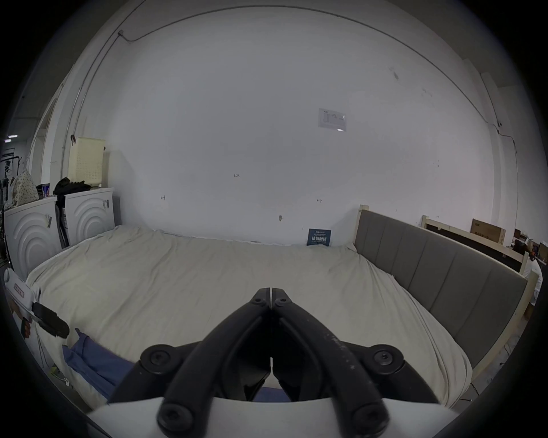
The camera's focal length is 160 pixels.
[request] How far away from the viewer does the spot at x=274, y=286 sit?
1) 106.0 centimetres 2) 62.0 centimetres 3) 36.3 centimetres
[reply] 2)
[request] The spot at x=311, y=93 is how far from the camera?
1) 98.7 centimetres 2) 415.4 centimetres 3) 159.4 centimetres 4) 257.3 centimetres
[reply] 1)
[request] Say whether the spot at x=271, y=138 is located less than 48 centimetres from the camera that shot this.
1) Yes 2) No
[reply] 2)
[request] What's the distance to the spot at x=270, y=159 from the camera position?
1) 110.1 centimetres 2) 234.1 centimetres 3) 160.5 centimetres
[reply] 1)
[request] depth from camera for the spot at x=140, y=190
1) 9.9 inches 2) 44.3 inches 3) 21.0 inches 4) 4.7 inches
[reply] 2)
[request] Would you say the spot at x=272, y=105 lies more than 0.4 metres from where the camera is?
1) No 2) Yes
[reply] 2)
